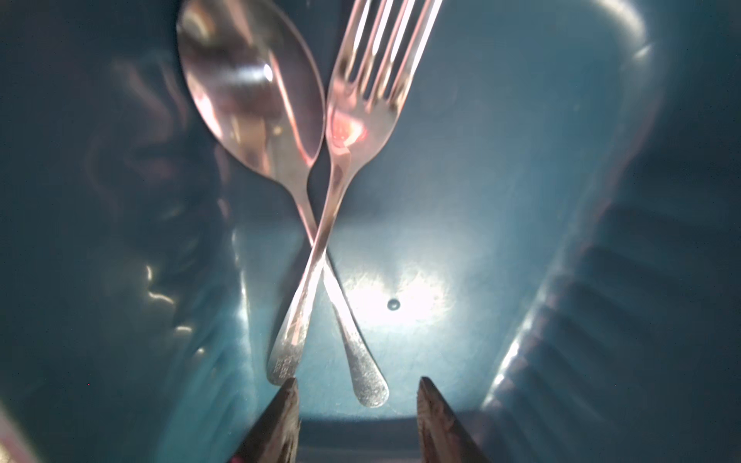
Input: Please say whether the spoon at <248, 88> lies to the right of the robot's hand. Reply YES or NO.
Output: NO.
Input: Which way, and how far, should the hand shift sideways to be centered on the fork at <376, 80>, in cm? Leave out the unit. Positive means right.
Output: 0.6
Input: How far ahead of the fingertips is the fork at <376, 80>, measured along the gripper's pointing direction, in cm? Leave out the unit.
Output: 2.8
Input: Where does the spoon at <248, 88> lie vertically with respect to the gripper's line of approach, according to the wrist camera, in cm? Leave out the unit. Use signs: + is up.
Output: 9.1
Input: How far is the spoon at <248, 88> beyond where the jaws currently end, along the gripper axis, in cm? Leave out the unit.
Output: 2.4
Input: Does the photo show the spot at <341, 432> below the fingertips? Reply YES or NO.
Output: YES.
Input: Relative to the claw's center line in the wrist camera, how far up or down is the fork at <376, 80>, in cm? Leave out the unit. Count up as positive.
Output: 9.3
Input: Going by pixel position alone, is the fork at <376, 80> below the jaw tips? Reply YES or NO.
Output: NO.
